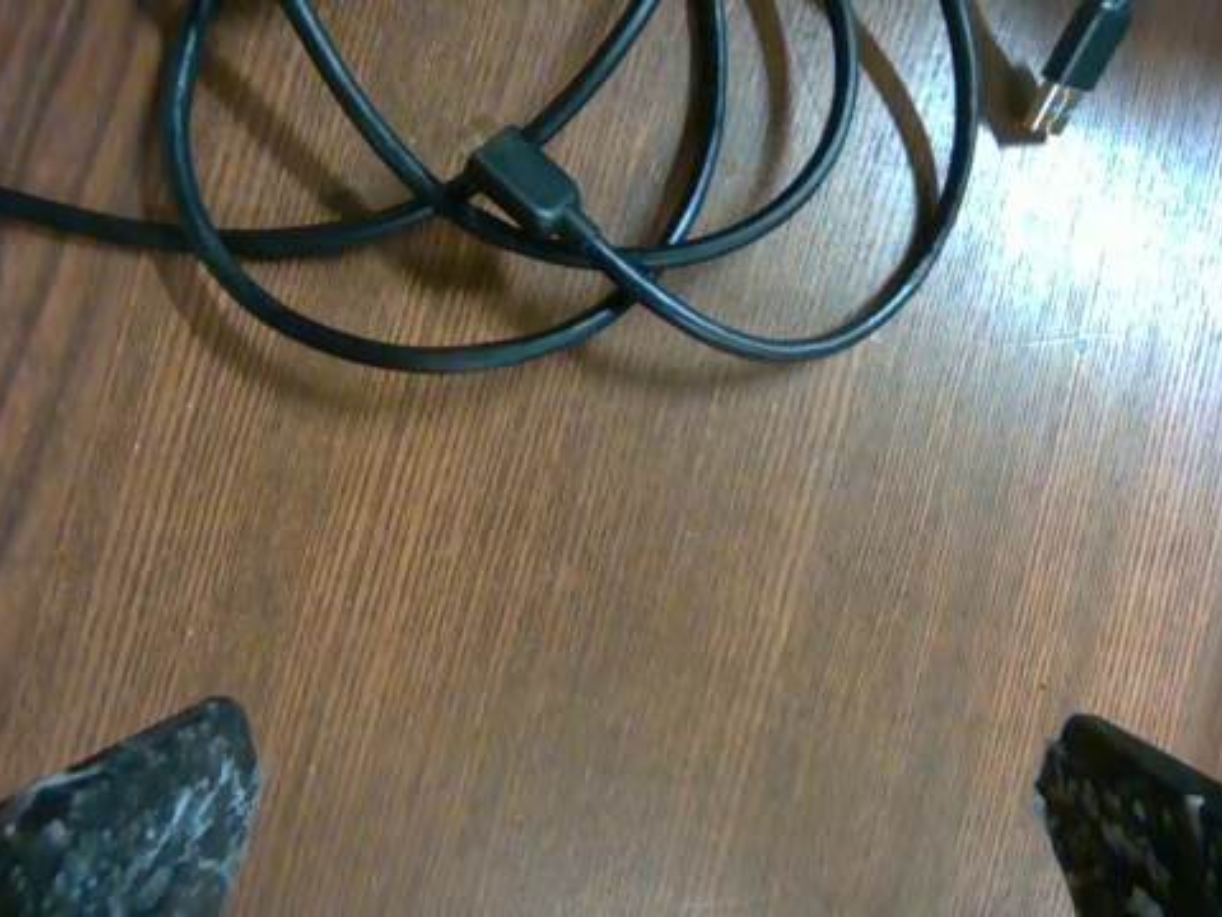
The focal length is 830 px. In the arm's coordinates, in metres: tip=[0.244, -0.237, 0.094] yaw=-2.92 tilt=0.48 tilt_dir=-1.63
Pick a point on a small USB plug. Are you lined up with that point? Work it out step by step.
Small USB plug: pixel (1060, 98)
Spot straight below the gripper: (601, 598)
Offset right in the picture ~ 0.122 m
Offset up in the picture ~ 0.131 m
Picture right, in the arm's axes = (cos(yaw), sin(yaw)) = (cos(-2.92), sin(-2.92)) = (-0.976, -0.220)
Picture up, in the arm's axes = (-sin(yaw), cos(yaw)) = (0.220, -0.976)
Move = offset right * picture right + offset up * picture up = 0.122 * (-0.976, -0.220) + 0.131 * (0.220, -0.976) = (-0.090, -0.155) m
Goal = tip + move = (0.244, -0.237) + (-0.090, -0.155) = (0.154, -0.392) m
Length of the move = sqrt((-0.090)**2 + (-0.155)**2) = 0.179 m
Lined up (within 0.02 m)? 0.179 >= 0.02, so no
